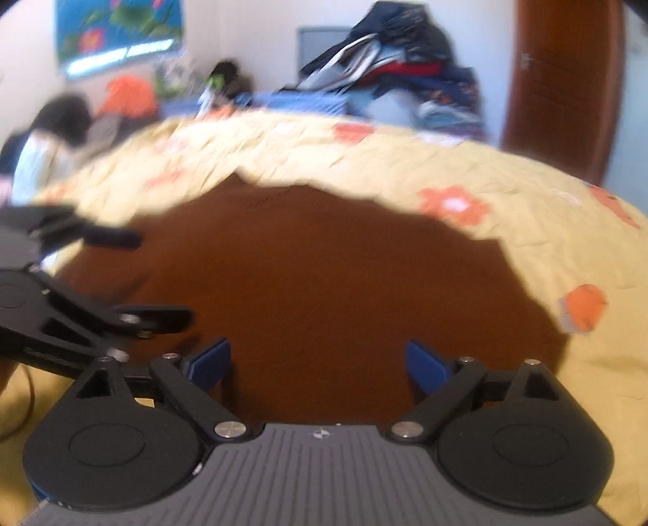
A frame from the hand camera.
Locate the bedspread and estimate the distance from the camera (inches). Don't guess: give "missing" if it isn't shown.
column 546, row 194, 15 inches

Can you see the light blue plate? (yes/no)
No.

